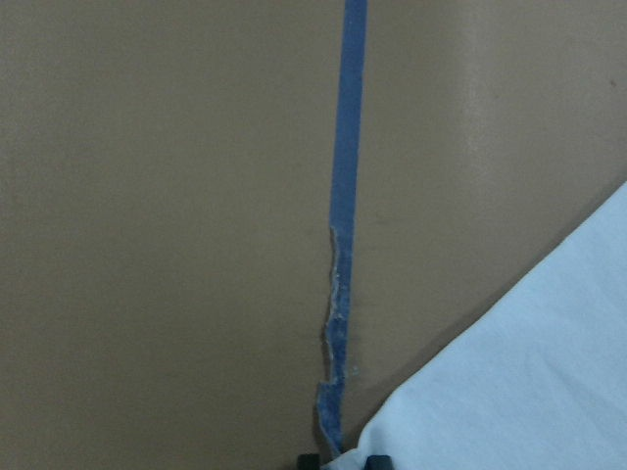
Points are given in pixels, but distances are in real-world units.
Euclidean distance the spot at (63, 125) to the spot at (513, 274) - 0.186 m
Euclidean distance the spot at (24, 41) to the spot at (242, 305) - 0.139 m
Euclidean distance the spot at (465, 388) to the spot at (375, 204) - 0.076 m
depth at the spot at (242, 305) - 0.167 m
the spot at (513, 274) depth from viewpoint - 0.180 m
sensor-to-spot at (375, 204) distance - 0.181 m
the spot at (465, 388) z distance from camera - 0.166 m
